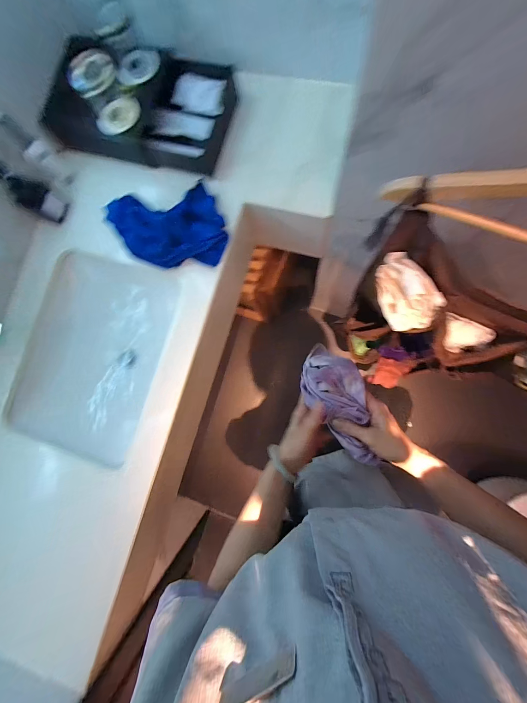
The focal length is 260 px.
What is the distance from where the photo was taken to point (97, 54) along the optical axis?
501 millimetres

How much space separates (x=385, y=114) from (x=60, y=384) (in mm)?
1038

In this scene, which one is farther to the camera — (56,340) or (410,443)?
(56,340)

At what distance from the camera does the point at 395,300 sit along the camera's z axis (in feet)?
1.33

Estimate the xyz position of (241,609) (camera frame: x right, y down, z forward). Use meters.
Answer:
(-0.021, 0.246, 0.249)

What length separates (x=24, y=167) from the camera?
1.902 feet

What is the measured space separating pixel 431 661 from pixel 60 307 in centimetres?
93.9

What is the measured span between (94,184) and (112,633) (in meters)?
1.10

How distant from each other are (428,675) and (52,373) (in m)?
0.97

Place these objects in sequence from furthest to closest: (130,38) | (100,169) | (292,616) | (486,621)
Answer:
(100,169) > (130,38) > (292,616) > (486,621)

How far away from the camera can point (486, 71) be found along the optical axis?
262 millimetres

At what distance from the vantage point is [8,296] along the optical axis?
2.135 ft

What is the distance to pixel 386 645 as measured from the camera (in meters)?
0.16

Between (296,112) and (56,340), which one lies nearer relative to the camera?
(296,112)

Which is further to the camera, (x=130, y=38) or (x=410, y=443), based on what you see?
(x=130, y=38)

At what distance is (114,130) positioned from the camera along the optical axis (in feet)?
1.86

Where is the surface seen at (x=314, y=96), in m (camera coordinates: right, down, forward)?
(0.111, -0.552, 0.564)

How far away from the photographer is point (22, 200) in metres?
0.59

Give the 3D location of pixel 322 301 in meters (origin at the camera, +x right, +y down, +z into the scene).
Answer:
(0.290, -0.247, 1.285)

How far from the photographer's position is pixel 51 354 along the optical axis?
0.75 m

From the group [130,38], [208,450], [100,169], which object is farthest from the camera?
[208,450]

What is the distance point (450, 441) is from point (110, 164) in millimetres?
1792

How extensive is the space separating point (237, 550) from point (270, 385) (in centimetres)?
108.8
